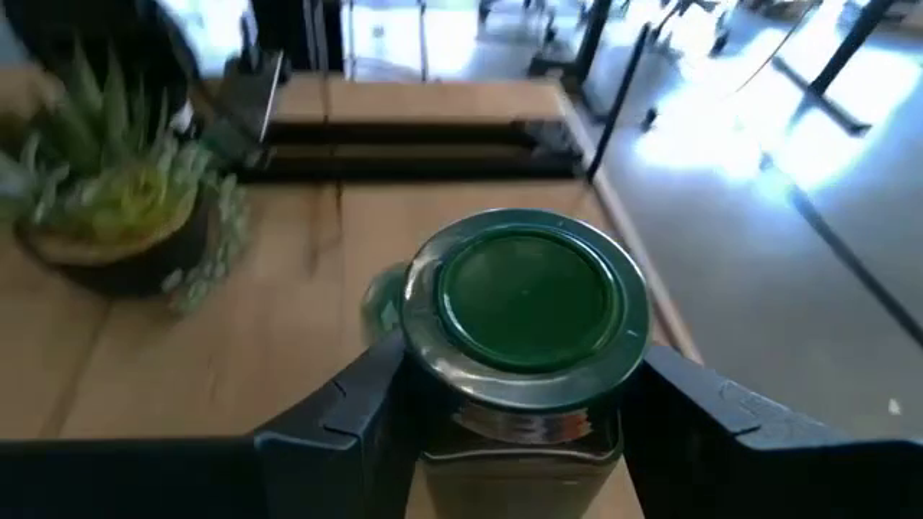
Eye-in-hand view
How should the jaws travel relative to themselves to get to the green cap at (530,297), in centimetres? right by 0.0, then up by 2.1, then back by 2.2
